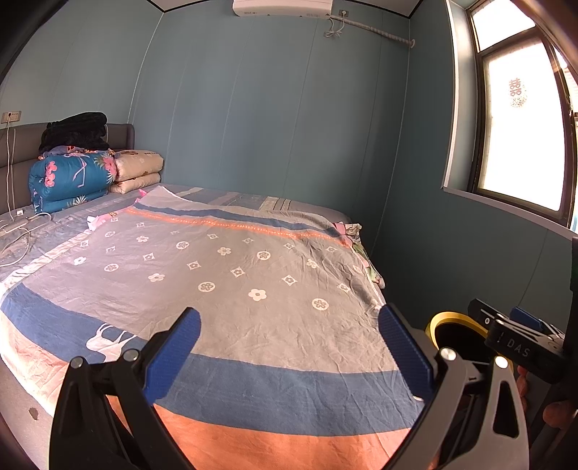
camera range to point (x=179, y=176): 6 ft
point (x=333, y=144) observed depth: 5 ft
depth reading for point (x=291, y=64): 5 ft
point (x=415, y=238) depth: 4 ft
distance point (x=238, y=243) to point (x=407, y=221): 4 ft
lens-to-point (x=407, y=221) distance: 4 ft
